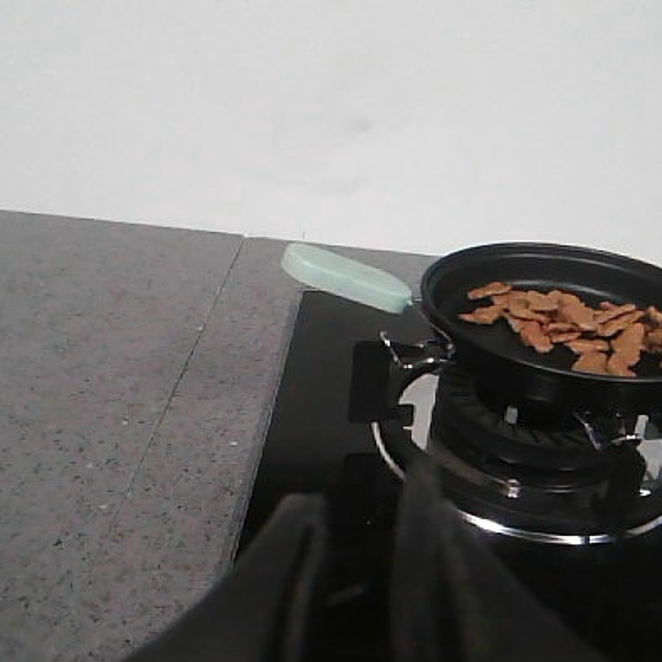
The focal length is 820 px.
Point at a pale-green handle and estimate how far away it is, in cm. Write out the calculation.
Location: (315, 267)
Edge pixels: (283, 255), (411, 301)
Apparent size = sqrt((411 - 283)**2 + (301 - 255)**2) = 136 px
Real size ~ 6.5 cm
Distance = focal length * real size / apparent size = 820 * 6.5 / 136 = 39.2 cm
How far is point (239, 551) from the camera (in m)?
0.37
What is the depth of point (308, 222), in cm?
70.2
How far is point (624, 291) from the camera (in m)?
0.48
